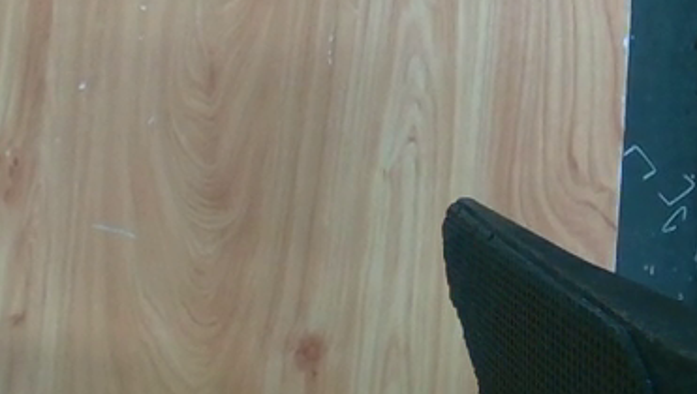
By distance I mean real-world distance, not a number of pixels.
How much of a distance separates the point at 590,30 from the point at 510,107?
0.143 feet

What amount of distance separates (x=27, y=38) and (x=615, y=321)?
348 millimetres

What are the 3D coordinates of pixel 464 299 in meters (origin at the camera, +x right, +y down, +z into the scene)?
(0.019, 0.017, 0.148)

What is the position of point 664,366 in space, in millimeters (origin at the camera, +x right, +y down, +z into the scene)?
(30, 16, 88)

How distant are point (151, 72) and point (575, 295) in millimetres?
294

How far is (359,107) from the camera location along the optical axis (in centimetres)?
35.3

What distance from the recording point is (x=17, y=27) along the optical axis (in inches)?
14.85

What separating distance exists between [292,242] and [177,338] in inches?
2.68

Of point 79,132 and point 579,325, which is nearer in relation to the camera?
point 579,325

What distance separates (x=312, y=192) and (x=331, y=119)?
33mm

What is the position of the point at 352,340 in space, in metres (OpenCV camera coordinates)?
(0.000, 0.059, 0.353)

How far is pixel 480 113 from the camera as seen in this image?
34.6 cm

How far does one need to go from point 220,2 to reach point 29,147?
0.386 ft

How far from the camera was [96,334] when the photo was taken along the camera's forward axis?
370 mm

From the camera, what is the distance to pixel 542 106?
0.343 metres

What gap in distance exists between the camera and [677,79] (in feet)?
1.155

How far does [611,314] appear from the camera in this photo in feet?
0.328

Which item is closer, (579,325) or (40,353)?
(579,325)

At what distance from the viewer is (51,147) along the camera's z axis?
374 mm

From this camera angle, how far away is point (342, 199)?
354 mm
